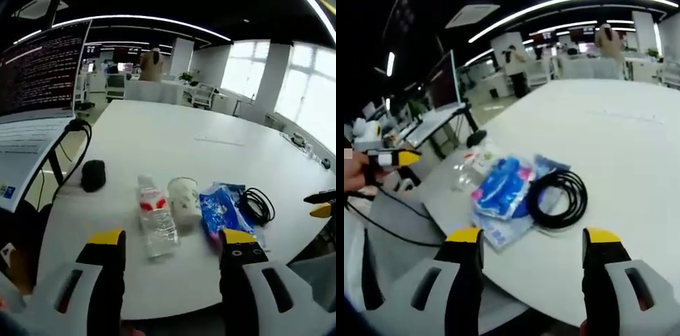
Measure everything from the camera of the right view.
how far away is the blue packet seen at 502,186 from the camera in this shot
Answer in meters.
0.294 meters.
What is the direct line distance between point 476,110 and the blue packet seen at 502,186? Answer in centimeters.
415.3 centimeters.
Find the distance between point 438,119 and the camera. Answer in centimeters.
54.1 centimeters.
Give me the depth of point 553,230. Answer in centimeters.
22.2 centimeters.
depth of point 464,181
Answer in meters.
0.408 meters.
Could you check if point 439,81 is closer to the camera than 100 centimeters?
Yes.
